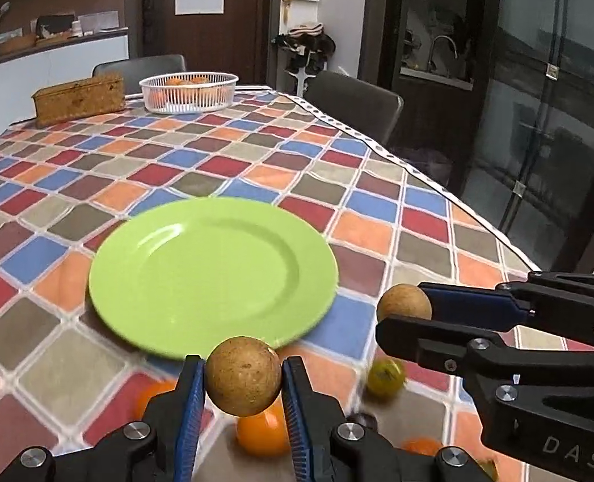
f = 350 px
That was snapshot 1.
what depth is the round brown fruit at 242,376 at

10.1 cm

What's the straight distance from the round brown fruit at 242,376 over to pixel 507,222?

150.0 cm

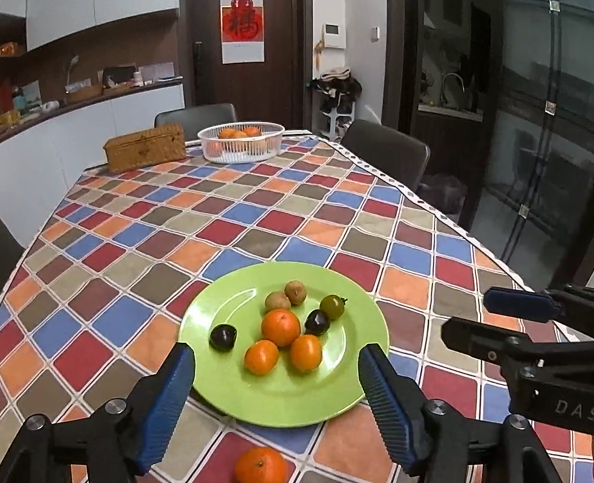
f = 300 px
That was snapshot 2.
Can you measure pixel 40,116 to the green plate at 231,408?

204.0 cm

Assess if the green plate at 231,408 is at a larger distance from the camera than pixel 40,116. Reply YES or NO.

NO

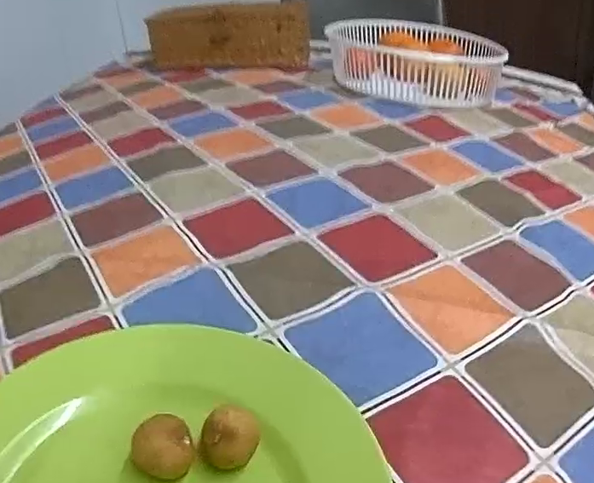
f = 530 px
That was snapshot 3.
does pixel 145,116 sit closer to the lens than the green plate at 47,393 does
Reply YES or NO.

NO

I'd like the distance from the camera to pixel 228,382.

24.7 cm

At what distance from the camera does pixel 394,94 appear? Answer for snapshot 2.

172.6 cm

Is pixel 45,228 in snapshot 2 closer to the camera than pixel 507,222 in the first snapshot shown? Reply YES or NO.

YES

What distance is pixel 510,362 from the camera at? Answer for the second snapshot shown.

9.9 cm

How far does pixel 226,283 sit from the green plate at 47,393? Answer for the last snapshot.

13.7 cm

